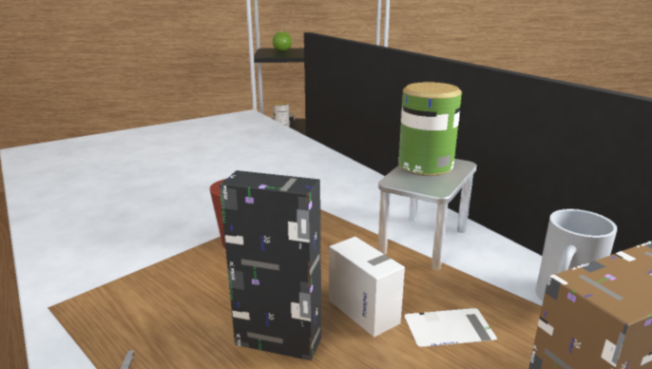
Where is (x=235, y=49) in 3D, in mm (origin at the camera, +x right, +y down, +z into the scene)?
(-508, -750, 2854)

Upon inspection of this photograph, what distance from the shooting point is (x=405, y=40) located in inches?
112.49

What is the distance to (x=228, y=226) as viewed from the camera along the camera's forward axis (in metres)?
0.470

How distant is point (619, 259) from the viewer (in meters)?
0.350

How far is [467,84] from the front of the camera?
0.966m

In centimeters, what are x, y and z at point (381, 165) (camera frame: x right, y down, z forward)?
(13.5, -4.7, 124.8)

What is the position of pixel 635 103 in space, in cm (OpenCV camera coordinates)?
(42.9, -11.2, 71.8)

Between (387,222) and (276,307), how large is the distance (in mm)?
237

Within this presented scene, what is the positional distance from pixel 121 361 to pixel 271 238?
8.18 inches

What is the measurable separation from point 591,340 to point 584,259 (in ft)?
0.879

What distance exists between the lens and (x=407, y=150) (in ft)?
2.218

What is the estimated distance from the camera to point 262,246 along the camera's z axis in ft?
1.535

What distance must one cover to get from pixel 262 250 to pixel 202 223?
0.342 metres

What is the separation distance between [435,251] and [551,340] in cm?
31.3

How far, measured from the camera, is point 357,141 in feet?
4.309

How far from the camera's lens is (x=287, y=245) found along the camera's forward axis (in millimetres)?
460

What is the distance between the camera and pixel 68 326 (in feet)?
1.819

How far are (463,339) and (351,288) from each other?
5.07 inches
